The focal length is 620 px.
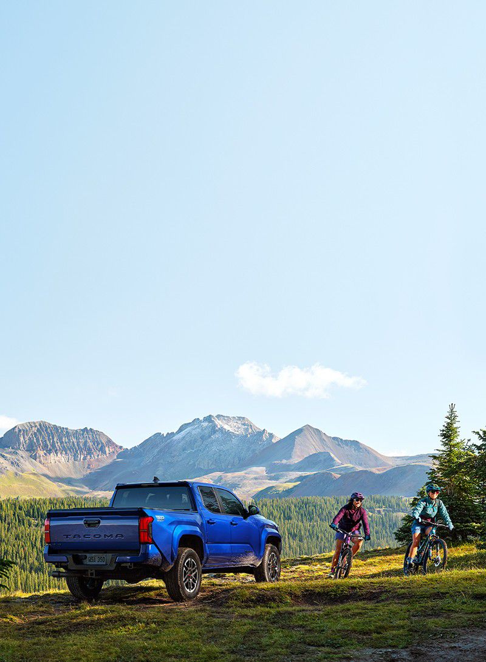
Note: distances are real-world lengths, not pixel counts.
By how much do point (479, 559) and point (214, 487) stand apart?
9683 millimetres

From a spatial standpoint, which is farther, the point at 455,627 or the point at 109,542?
the point at 109,542

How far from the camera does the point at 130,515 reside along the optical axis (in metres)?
11.8

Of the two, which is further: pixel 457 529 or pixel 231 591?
pixel 457 529

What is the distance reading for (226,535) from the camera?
1408 cm

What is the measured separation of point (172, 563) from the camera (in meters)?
12.0

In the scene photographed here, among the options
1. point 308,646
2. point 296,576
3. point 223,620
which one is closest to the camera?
point 308,646

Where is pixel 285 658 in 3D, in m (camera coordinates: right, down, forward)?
(0.56, 4.25, 8.10)

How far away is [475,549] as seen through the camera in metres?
23.4

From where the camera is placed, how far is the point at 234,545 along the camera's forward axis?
14.3 metres

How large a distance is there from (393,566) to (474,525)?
8.80m

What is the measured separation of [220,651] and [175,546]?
3.86m

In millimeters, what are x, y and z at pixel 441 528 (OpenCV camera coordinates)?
(8720, 8666, 27312)

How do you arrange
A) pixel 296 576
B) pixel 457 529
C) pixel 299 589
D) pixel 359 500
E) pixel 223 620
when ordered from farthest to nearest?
pixel 457 529
pixel 296 576
pixel 359 500
pixel 299 589
pixel 223 620

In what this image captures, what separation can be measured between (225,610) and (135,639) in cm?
235

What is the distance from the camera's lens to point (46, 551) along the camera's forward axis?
41.2ft

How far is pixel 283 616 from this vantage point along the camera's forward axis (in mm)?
10469

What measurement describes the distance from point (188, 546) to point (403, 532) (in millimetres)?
21258

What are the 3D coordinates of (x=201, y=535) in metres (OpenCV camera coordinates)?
(-0.87, 4.31, 13.09)

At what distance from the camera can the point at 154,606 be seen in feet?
38.5

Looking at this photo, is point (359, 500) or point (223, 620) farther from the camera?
point (359, 500)

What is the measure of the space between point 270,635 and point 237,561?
524 cm

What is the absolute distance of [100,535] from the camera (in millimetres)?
12000
